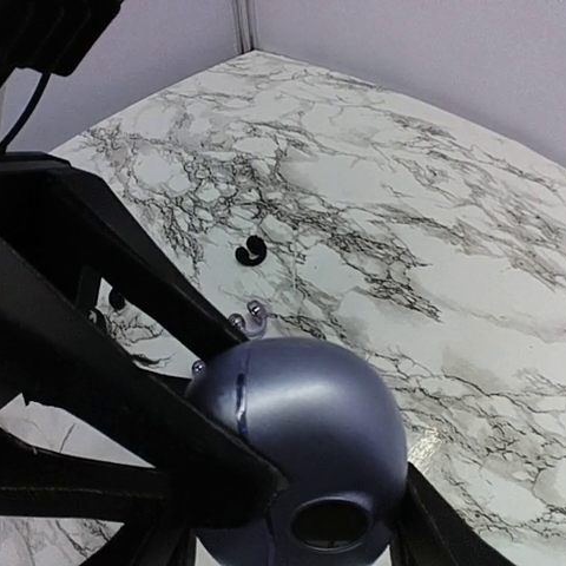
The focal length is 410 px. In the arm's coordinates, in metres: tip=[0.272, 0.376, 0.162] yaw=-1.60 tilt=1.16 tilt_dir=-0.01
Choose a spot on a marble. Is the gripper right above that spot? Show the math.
Marble: pixel (505, 294)
Where the gripper would land: (294, 486)
Gap right in the picture ≈ 0.175 m
Gap up in the picture ≈ 0.170 m
Picture right, in the arm's axes = (cos(yaw), sin(yaw)) = (cos(-1.60), sin(-1.60)) = (-0.029, -1.000)
Picture up, in the arm's axes = (-sin(yaw), cos(yaw)) = (1.000, -0.029)
Move = gap right × picture right + gap up × picture up = 0.175 × (-0.029, -1.000) + 0.170 × (1.000, -0.029) = (0.165, -0.180) m
Goal = tip + move = (0.272, 0.376) + (0.165, -0.180) = (0.437, 0.196) m
Distance to move = √(0.165² + (-0.180)²) = 0.244 m
Lined up (within 0.02 m)? 0.244 ≥ 0.02, so no
